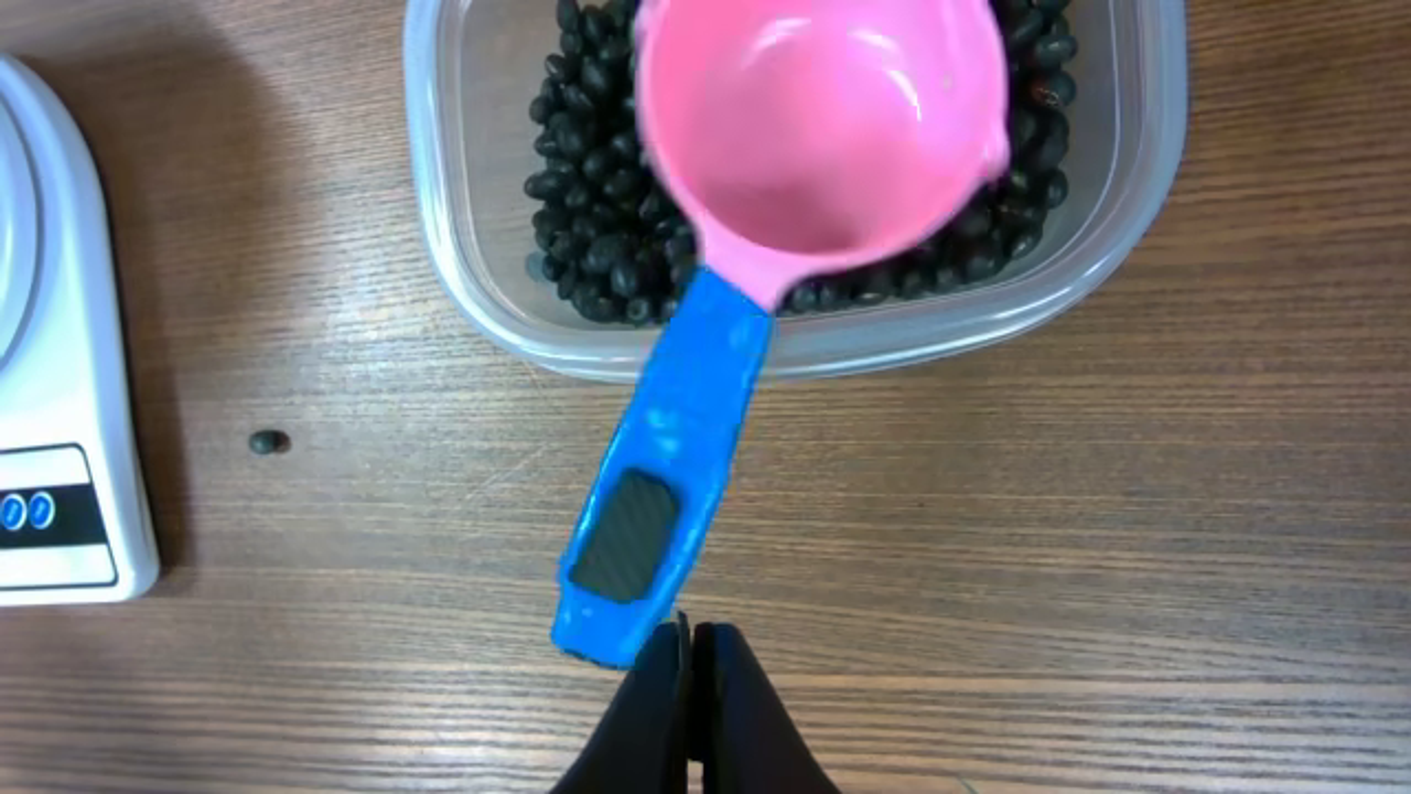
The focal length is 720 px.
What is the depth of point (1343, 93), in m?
0.19
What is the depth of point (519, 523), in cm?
24.5
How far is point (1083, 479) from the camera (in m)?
0.21
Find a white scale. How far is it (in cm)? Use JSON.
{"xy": [76, 517], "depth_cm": 26.2}
